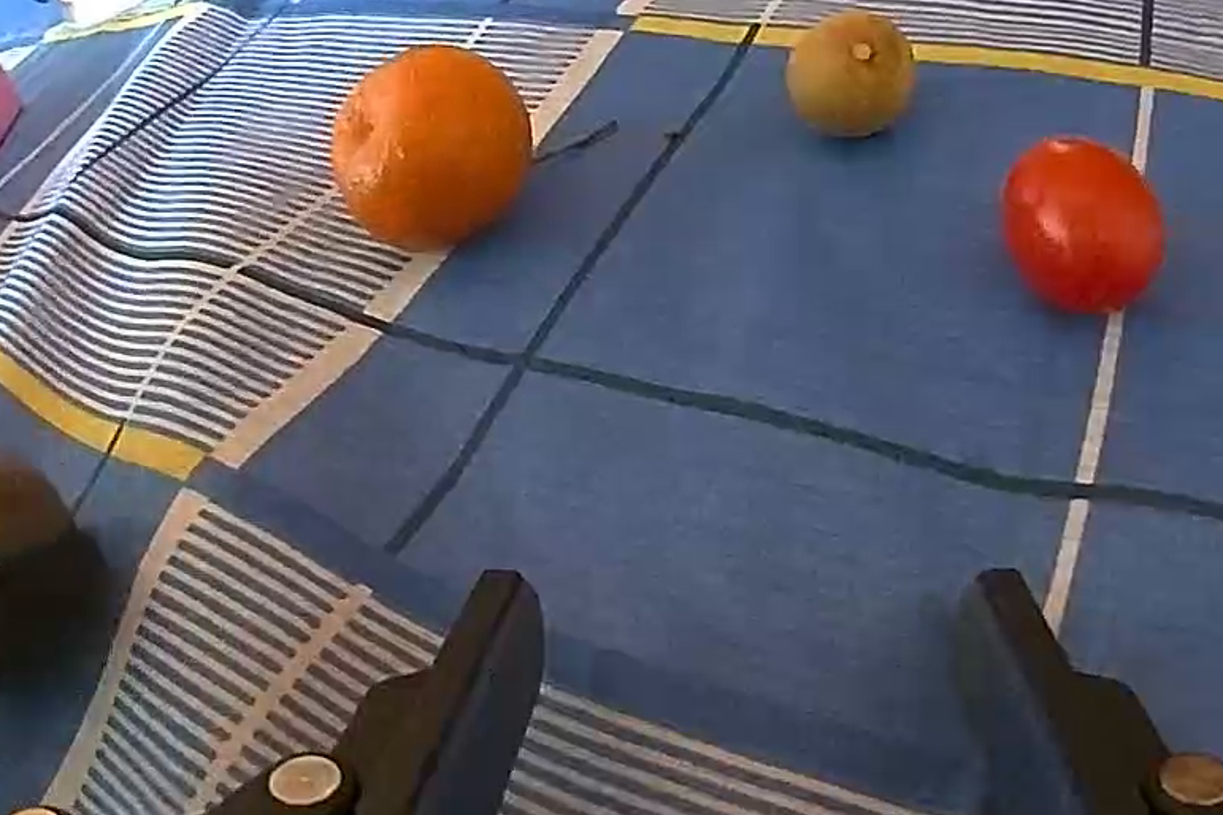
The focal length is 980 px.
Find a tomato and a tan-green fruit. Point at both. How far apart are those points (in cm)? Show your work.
Tomato: at (1084, 222), depth ~ 14.7 cm
Tan-green fruit: at (851, 75), depth ~ 18.6 cm
Offset across the image ~ 4.6 cm
Depth offset = 18.6 - 14.7 = 3.9 cm
Straight-line distance = sqrt(offset across the image**2 + depth offset**2) = sqrt(4.6**2 + 3.9**2) = 6.0 cm
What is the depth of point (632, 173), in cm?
20.1
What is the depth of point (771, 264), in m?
0.176
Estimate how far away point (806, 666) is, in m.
0.122
